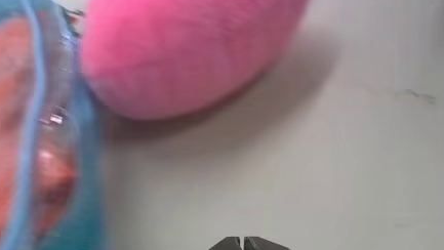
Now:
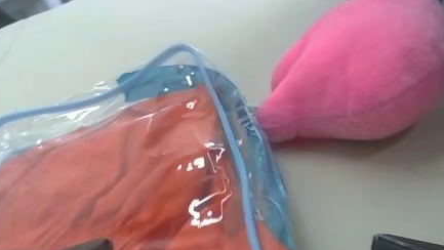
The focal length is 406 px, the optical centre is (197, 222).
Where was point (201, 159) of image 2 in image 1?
moved
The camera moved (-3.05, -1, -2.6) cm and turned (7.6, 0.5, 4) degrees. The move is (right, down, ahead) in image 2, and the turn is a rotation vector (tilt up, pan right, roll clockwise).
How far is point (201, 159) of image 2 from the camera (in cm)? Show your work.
Same point in image 1: it moved, so can't triangulate
Depth ≈ 18.2 cm
